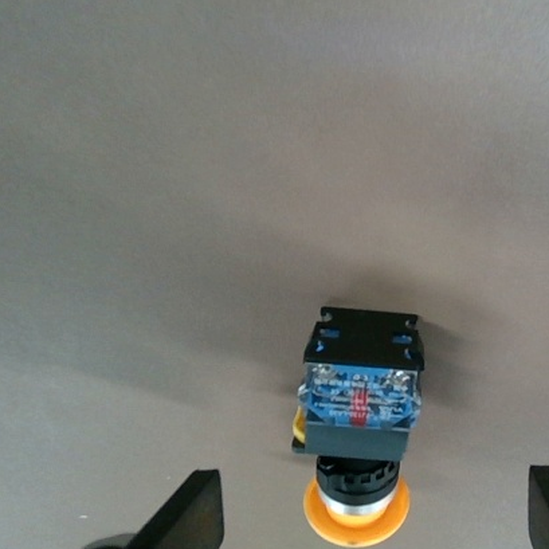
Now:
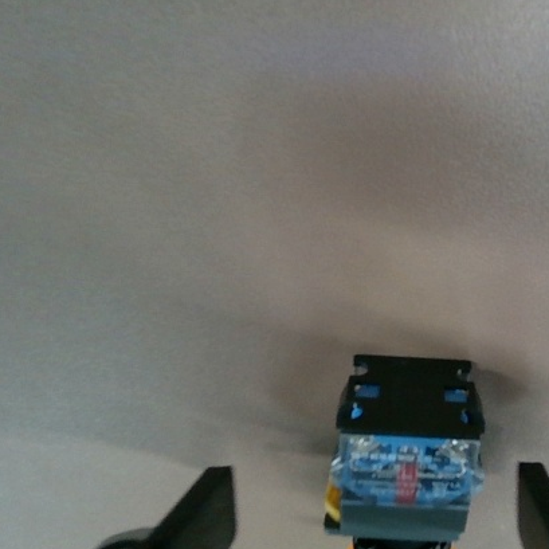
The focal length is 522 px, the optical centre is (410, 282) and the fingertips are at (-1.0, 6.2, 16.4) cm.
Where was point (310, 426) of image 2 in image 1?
[283, 369]
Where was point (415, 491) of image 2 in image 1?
[366, 414]
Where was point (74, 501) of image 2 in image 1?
[77, 432]
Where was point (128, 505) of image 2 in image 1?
[124, 436]
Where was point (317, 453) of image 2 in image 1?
[289, 393]
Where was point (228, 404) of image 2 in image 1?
[214, 346]
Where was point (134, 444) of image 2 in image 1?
[131, 381]
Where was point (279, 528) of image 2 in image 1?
[255, 462]
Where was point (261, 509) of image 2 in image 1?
[240, 444]
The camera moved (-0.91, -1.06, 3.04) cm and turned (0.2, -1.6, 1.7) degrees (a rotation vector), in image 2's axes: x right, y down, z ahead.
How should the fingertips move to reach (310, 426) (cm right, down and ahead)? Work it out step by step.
In image 1: (283, 369)
Lens distortion: small
Without the rotation = (283, 369) rotated by (-0.2, 1.6, -1.7) degrees = (301, 374)
Parallax in y = 374 - 426 = -52 px
Pixels from centre = 374 - 282 = 92 px
Depth = (focal length × move down - pixels from centre × move ahead) / parallax = (522 × (-1.06) - 92 × 3.04) / (-52) = (-553.32 - 279.68) / (-52) = -833 / (-52) = 16.0 cm
Right of the camera = (x - centre x) × depth / focal length = (310 - 410) × 16.0 / 522 = -3.1 cm
Down from the camera = (y - centre y) × depth / focal length = (426 - 282) × 16.0 / 522 = 4.4 cm
Offset = (right, down, depth) - fingertips = (-3.1, 4.4, 16.0) - (-1.0, 6.2, 16.4) = (-2.1, -1.8, -0.4) cm
Between the fingers? no
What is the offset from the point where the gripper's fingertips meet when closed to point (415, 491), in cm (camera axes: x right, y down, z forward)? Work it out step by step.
In image 1: (366, 414)
Lens distortion: small
Without the rotation = (366, 414) rotated by (-0.2, 1.6, -1.7) degrees = (385, 417)
Parallax in y = 417 - 491 = -74 px
Pixels from centre = 417 - 282 = 135 px
Depth = (focal length × move down - pixels from centre × move ahead) / parallax = (522 × (-1.06) - 135 × 3.04) / (-74) = (-553.32 - 410.4) / (-74) = -963.72 / (-74) = 13.0 cm
Right of the camera = (x - centre x) × depth / focal length = (415 - 410) × 13.0 / 522 = 0.1 cm
Down from the camera = (y - centre y) × depth / focal length = (491 - 282) × 13.0 / 522 = 5.2 cm
Offset = (right, down, depth) - fingertips = (0.1, 5.2, 13.0) - (-1.0, 6.2, 16.4) = (1.1, -1.0, -3.4) cm
Between the fingers? maybe
